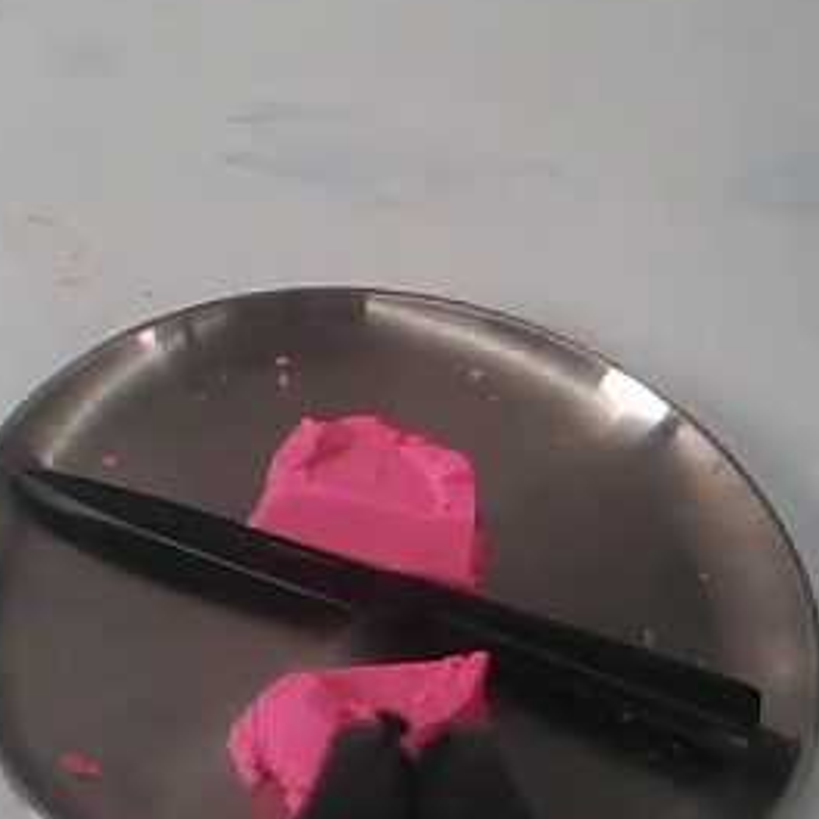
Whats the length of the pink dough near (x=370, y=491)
Approximately 6.3 cm.

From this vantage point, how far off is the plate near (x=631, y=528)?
Approximately 50.2 cm.

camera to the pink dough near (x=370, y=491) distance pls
Approximately 45.5 cm.

